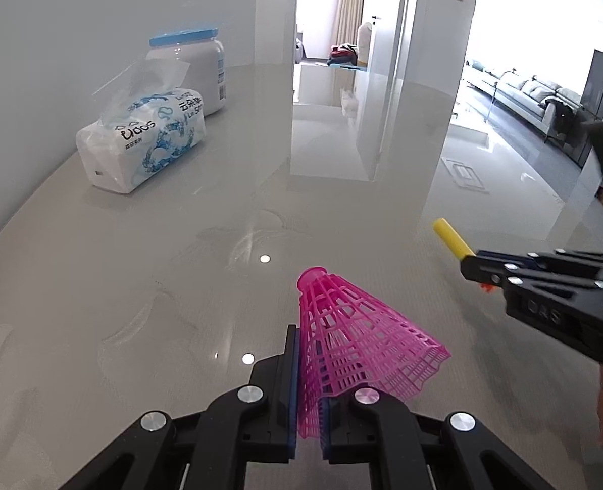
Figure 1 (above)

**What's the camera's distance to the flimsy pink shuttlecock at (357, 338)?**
0.114 m

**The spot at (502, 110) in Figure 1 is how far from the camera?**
3.961 m

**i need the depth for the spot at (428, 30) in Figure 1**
1.578 m

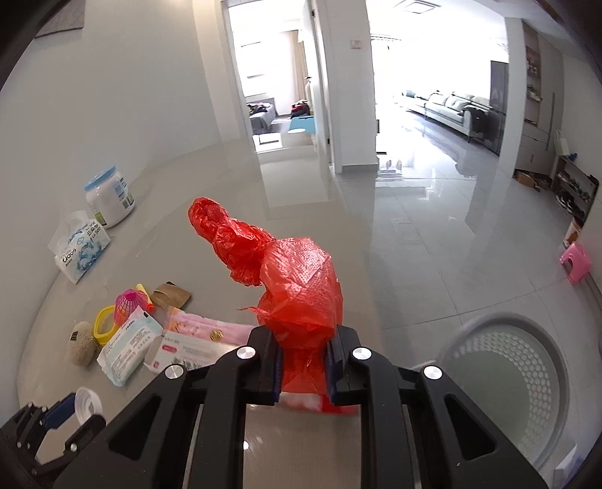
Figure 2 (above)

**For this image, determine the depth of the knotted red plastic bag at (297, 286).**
0.100 m

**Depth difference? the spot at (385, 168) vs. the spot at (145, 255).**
1.792 m

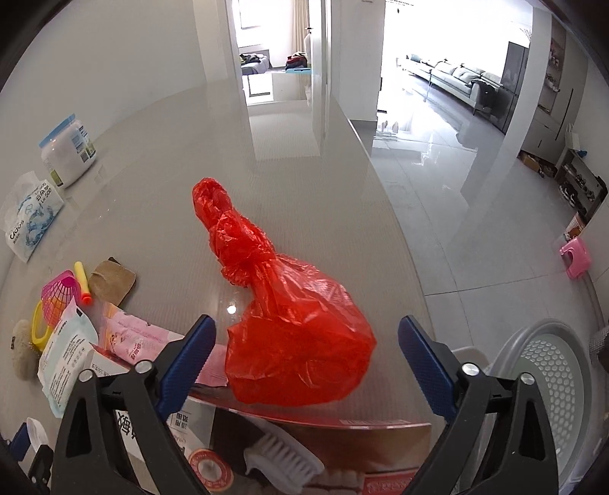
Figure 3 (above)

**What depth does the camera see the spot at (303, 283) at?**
0.125 m

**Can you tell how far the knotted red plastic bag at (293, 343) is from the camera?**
0.102 m

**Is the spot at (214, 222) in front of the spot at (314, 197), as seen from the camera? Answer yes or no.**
yes

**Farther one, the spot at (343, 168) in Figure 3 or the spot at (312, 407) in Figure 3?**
the spot at (343, 168) in Figure 3

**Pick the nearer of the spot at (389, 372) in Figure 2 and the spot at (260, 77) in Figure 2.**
the spot at (389, 372) in Figure 2

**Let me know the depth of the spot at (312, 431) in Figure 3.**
0.086 m

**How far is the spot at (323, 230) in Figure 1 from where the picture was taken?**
0.283 m

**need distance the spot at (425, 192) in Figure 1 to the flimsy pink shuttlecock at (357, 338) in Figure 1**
0.284 m

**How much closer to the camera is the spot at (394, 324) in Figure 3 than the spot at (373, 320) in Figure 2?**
0.097 m

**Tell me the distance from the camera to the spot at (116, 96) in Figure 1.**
0.280 m

